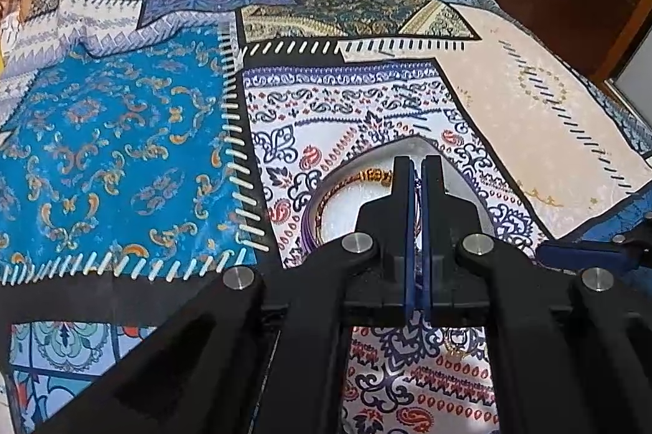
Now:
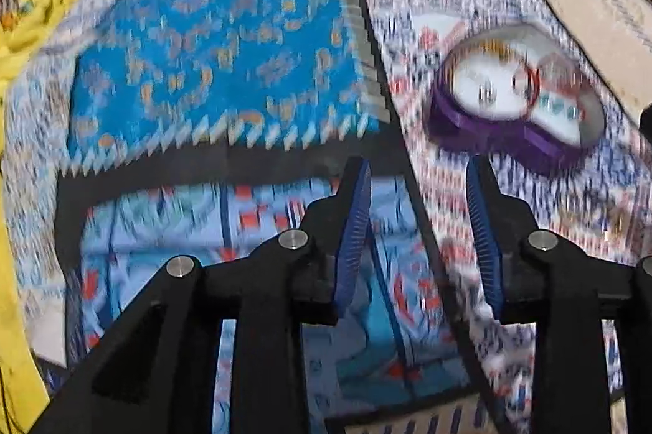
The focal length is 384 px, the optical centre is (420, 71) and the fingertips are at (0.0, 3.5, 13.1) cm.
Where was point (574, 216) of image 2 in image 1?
[460, 349]
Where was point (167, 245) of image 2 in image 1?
[72, 373]
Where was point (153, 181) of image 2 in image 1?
[56, 314]
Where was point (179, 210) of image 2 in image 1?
[79, 340]
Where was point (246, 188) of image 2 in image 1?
[133, 328]
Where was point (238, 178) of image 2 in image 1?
[124, 316]
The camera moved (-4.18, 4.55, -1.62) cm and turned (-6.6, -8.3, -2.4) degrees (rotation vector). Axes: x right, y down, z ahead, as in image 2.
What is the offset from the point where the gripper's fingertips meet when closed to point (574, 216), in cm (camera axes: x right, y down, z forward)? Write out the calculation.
Match in image 1: (460, 349)
Lens distortion: too large to triangulate
Depth ~ 18.7 cm
Right of the camera ~ 8.4 cm
Down from the camera ~ 8.0 cm
From the fingertips = (right, down, depth) - fingertips = (8.4, 8.0, 18.7) - (0.0, 3.5, 13.1) = (8.4, 4.5, 5.6) cm
Is that point where the fingertips would close? no
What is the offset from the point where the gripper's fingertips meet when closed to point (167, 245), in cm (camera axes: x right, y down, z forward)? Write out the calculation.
Match in image 1: (72, 373)
Lens distortion: too large to triangulate
Depth ~ 12.9 cm
Right of the camera ~ -11.2 cm
Down from the camera ~ 7.7 cm
From the fingertips = (right, down, depth) - fingertips = (-11.2, 7.7, 12.9) - (0.0, 3.5, 13.1) = (-11.2, 4.2, -0.2) cm
Is that point where the fingertips would close? no
